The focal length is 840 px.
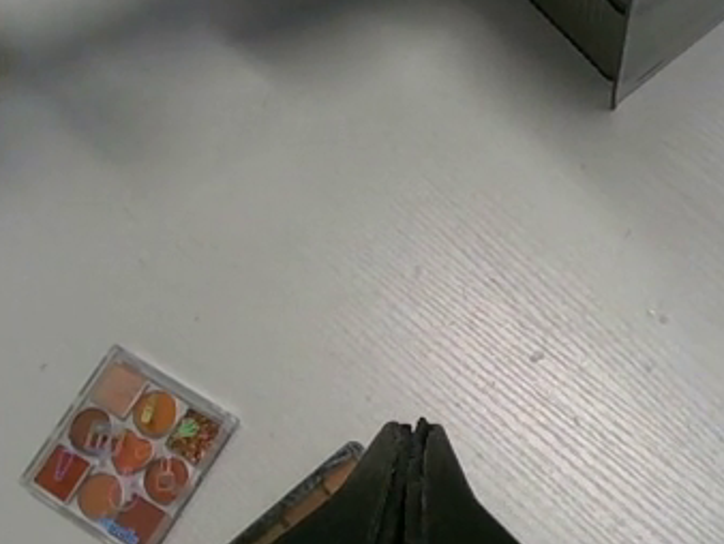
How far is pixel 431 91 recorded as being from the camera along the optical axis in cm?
40.6

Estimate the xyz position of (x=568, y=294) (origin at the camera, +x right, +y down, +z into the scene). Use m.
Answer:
(0.090, 0.010, 0.358)

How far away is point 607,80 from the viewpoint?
0.392 metres

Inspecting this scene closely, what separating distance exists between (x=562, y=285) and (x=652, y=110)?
0.096m

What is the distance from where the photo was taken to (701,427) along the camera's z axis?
327 mm

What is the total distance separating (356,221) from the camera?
38.8cm

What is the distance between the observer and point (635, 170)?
0.374 meters

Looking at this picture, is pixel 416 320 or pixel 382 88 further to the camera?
pixel 382 88

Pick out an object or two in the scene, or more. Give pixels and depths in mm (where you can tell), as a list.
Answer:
- long palette (292,512)
- orange palette (129,452): 362 mm

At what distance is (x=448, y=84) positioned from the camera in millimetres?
406

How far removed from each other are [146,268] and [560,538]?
0.220 metres

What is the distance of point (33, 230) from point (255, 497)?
17.1 cm

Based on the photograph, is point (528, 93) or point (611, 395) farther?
point (528, 93)

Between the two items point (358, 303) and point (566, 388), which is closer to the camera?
point (566, 388)

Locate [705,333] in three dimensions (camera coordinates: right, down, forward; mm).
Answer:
(145, 25, 341)

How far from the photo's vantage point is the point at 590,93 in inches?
15.40

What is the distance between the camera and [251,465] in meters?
0.355
